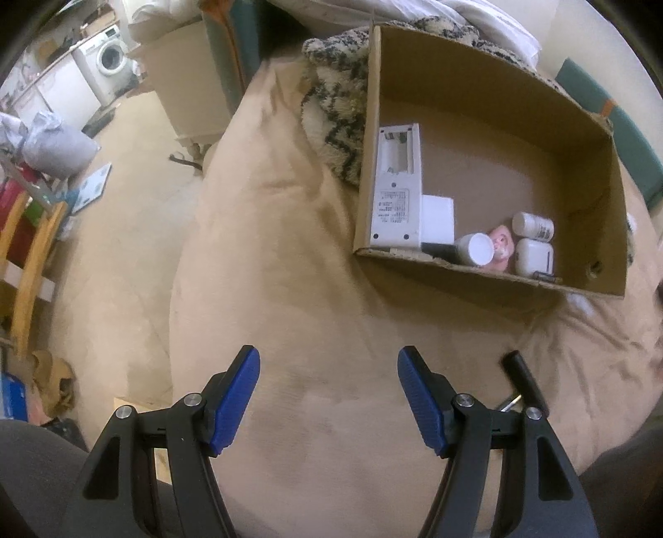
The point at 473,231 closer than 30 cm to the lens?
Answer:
yes
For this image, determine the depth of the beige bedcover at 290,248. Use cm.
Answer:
I'd say 21.6 cm.
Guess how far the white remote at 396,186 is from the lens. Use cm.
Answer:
The camera is 18.5 cm from the white remote at 396,186.
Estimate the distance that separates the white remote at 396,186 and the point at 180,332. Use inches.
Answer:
roughly 8.6 in
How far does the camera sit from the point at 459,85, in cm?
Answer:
Depth: 16.1 cm.
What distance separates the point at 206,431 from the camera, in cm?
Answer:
Roughly 6.1 cm from the viewpoint.
